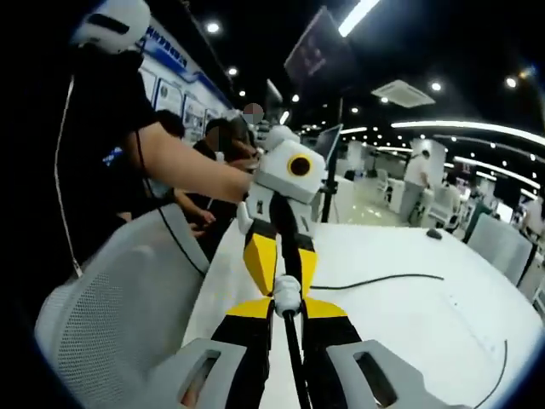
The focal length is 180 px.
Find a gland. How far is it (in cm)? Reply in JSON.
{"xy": [286, 296], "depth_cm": 10.9}
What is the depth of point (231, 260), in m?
0.42
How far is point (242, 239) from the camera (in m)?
0.52
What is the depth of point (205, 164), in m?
0.31
